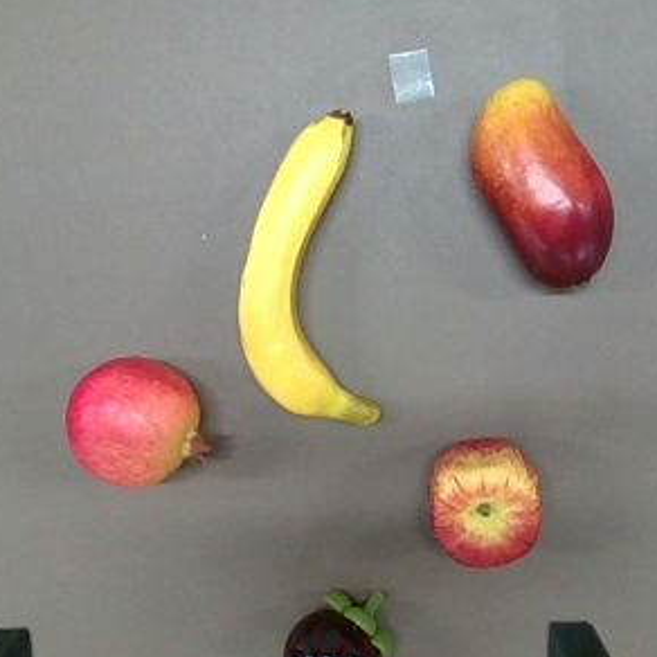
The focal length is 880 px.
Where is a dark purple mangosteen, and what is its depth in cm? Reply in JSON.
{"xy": [338, 655], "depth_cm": 51.3}
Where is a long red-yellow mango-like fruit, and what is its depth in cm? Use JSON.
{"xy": [538, 183], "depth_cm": 47.7}
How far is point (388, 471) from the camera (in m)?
0.554
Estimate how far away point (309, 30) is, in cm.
53.1
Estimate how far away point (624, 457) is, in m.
0.541
